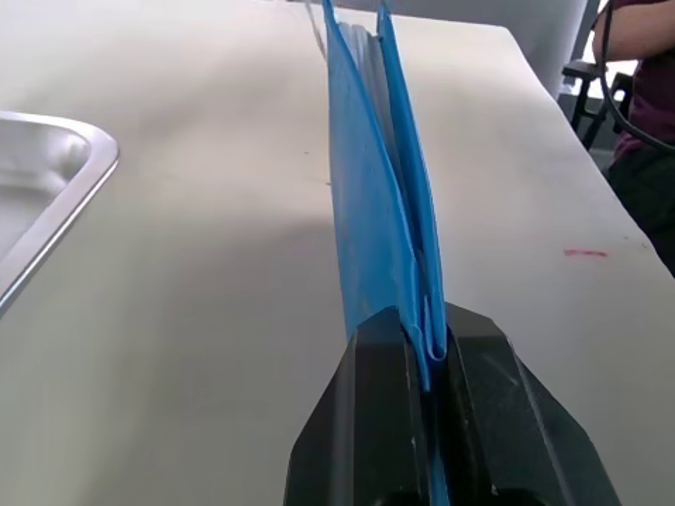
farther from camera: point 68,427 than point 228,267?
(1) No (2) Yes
1
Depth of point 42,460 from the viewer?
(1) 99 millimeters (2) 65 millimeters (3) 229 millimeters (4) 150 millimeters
4
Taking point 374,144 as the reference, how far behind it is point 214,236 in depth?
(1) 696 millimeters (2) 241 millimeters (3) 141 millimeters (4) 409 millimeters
3
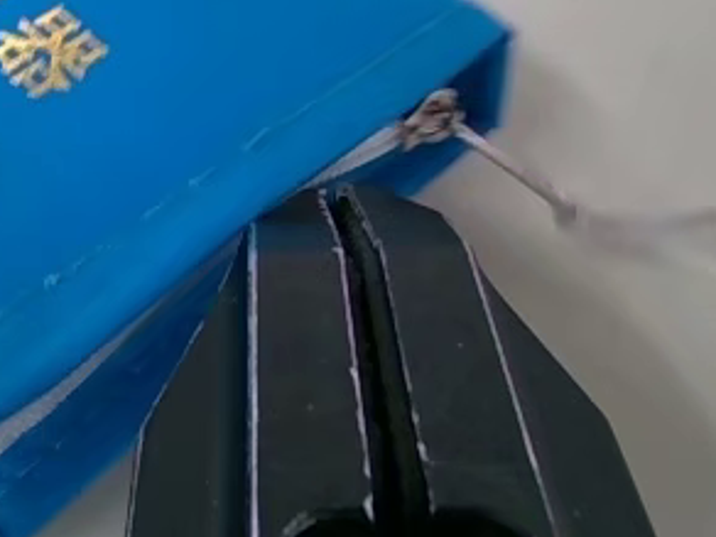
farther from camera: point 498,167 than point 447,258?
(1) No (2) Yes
2
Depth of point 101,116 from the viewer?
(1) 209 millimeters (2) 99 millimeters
2
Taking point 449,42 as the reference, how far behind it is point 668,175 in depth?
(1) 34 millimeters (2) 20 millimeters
2
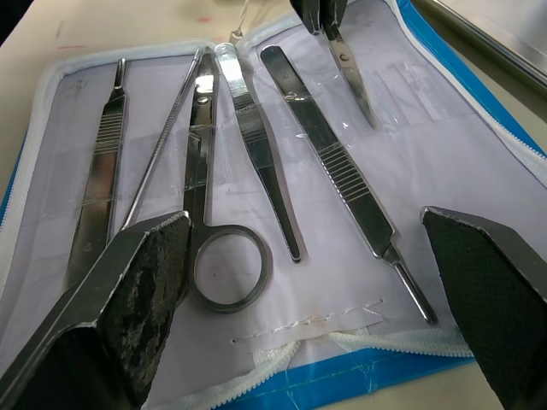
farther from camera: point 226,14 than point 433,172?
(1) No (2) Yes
2
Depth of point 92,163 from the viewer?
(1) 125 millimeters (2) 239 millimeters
1
